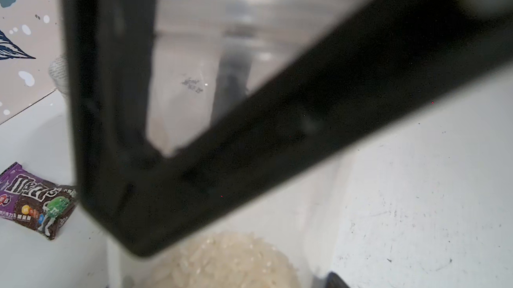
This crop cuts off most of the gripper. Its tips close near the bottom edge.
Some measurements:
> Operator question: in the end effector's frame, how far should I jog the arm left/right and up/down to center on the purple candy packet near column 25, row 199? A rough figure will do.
The alignment correction needed for the purple candy packet near column 25, row 199 in gripper coordinates is 21 cm to the left and 9 cm down.
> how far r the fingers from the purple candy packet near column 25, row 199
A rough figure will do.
Around 27 cm to the purple candy packet near column 25, row 199.
